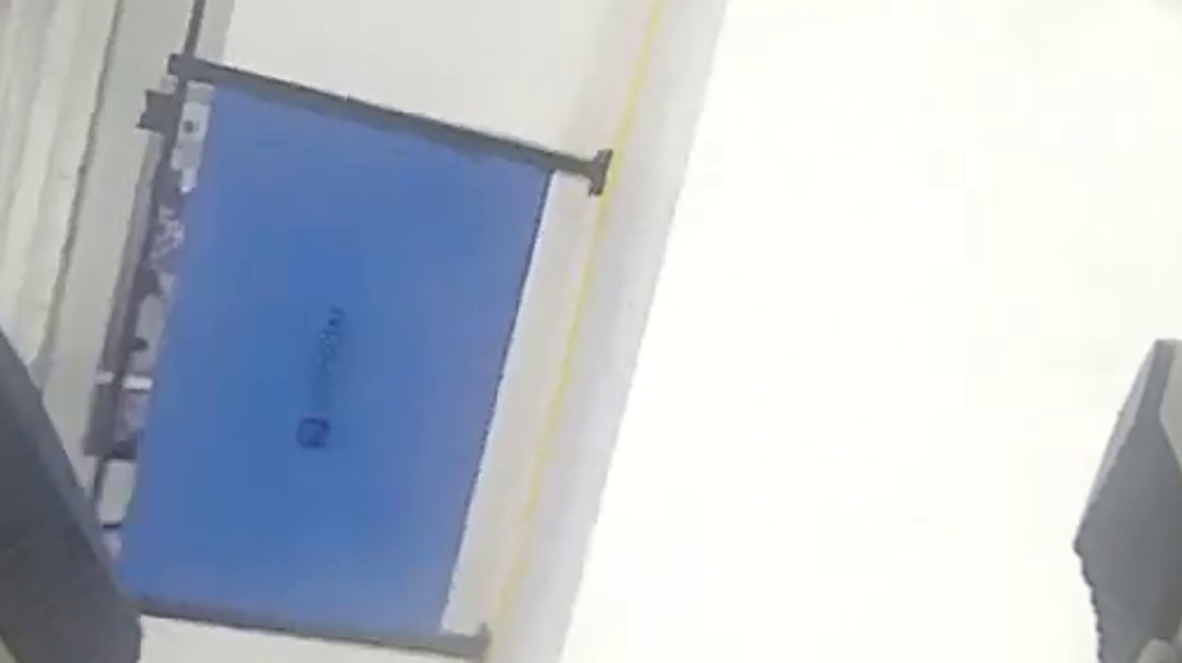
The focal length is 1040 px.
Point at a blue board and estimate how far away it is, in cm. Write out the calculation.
Pixel: (352, 261)
Endpoints: (267, 622), (384, 123)
Span in pixels = √((384 − 267)² + (622 − 123)²) = 513 px
True span ≈ 139.7 cm
Depth = focal length × true span / span in pixels = 1040 × 139.7 / 513 = 283.2 cm
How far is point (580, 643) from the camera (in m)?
0.587
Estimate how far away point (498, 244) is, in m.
2.802
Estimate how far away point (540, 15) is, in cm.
273.6
